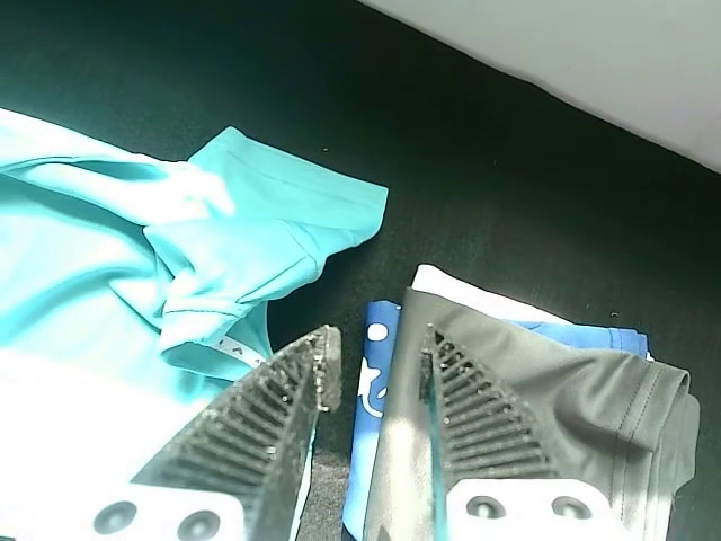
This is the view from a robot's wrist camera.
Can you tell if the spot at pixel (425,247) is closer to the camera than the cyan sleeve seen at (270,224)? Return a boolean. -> false
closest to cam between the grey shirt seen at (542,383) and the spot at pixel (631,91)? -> grey shirt seen at (542,383)
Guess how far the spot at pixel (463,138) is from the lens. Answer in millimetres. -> 371
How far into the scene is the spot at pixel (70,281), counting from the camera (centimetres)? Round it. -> 29
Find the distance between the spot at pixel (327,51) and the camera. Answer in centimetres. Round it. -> 36
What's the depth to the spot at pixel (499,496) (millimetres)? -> 77
